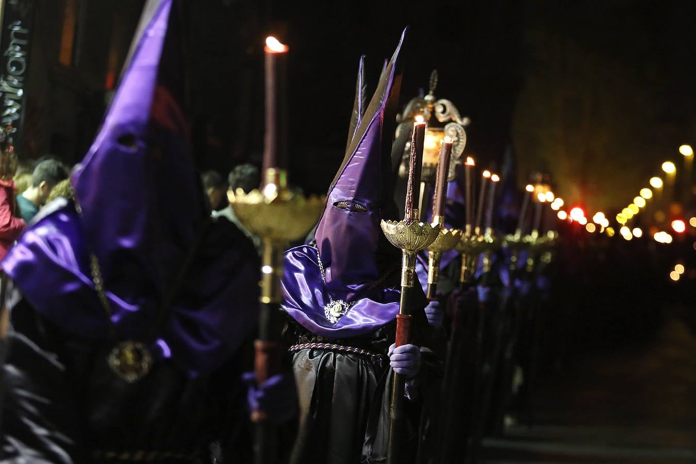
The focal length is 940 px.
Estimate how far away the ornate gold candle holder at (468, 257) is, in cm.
660.9
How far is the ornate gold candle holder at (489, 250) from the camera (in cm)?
710.2
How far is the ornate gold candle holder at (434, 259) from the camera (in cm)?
493.4
